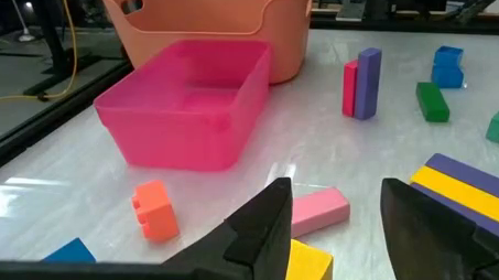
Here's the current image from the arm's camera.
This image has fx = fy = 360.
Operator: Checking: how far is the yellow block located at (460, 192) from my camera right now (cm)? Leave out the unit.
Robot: 27.8
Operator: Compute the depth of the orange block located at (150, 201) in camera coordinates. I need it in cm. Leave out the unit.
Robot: 25.4
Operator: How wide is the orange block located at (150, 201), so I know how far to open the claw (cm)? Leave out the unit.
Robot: 2.3
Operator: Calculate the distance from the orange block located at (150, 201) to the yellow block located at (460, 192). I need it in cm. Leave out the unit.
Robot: 23.5
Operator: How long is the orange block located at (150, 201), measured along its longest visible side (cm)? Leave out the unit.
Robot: 4.3
